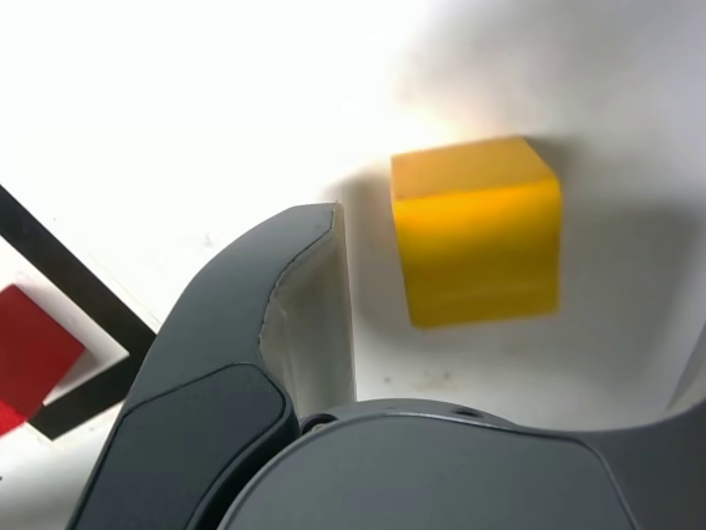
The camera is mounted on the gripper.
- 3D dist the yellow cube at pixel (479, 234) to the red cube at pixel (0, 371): 17.2 centimetres.
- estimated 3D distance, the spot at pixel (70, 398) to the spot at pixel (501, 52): 22.9 centimetres.
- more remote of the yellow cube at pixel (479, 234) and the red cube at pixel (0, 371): The red cube.
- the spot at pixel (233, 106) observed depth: 14.9 centimetres.
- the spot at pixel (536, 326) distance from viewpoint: 18.6 centimetres.
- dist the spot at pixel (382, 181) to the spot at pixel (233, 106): 5.3 centimetres.
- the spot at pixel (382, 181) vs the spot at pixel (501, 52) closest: The spot at pixel (501, 52).
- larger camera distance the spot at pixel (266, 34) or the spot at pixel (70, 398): The spot at pixel (70, 398).
